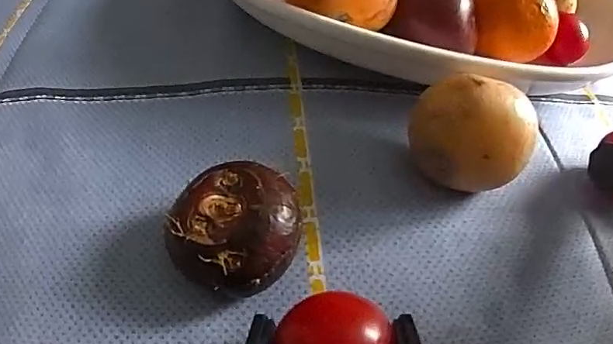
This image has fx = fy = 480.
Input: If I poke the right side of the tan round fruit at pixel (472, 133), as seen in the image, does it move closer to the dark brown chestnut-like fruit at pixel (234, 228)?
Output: Yes
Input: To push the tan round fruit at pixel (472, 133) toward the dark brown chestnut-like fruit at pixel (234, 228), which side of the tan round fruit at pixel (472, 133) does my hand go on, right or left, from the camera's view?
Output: Right
